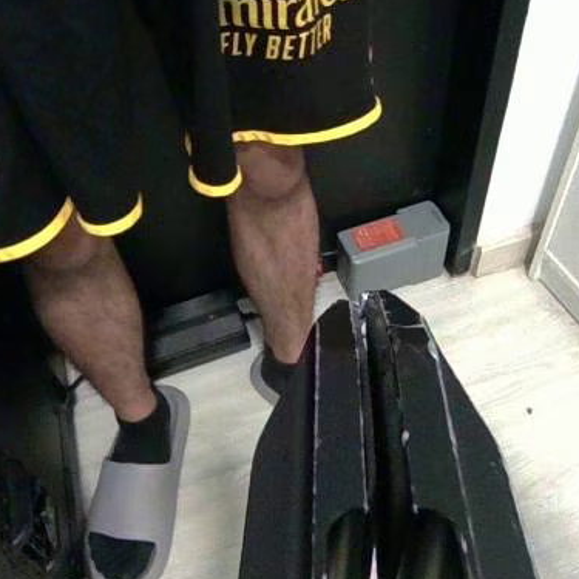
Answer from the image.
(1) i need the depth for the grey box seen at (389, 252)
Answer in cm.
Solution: about 99 centimeters
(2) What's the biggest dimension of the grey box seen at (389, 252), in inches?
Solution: about 7 inches
